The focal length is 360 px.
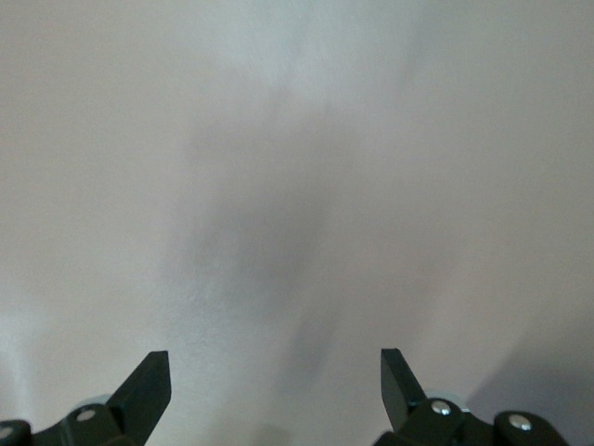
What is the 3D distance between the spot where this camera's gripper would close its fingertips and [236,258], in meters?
0.187

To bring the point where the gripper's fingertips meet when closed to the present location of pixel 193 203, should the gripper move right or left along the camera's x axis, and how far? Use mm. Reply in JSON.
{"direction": "left", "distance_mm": 84}

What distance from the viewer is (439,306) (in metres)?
0.370

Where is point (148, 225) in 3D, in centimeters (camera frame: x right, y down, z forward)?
(-13.7, 0.1, 32.7)

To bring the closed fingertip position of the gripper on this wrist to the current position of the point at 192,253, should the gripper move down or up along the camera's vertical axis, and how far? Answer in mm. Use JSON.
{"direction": "up", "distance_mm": 33}

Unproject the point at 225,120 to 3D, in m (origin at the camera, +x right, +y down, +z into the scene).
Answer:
(-0.062, -0.087, 0.301)

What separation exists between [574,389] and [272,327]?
36.0 cm

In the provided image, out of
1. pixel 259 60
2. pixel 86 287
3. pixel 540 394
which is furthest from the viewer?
pixel 540 394

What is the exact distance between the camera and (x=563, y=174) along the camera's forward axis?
330 mm

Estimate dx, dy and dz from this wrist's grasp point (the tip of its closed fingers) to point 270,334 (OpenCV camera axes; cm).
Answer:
(-1.9, 5.3, 20.6)

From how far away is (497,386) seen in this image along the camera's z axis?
1.337ft

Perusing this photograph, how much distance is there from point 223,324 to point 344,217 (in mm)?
164

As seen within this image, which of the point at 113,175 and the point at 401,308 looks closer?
the point at 113,175

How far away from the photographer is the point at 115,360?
1.218 feet

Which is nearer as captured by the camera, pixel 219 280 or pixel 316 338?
pixel 219 280

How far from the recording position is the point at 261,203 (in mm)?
326

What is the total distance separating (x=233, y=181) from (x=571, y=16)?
309 millimetres

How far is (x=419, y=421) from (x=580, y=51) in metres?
0.346

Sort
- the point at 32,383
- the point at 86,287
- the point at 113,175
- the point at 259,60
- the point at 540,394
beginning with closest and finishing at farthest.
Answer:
the point at 259,60, the point at 113,175, the point at 86,287, the point at 32,383, the point at 540,394

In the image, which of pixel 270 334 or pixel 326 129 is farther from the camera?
pixel 270 334

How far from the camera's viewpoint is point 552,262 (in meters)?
0.359

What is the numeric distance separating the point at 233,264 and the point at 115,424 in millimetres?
243

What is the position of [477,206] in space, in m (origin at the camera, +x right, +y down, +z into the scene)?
(0.168, -0.017, 0.337)

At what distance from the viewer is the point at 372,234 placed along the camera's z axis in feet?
1.118

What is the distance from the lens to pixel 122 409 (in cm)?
11.3

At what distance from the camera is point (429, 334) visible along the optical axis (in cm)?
38.0

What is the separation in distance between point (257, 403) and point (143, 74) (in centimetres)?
34.8
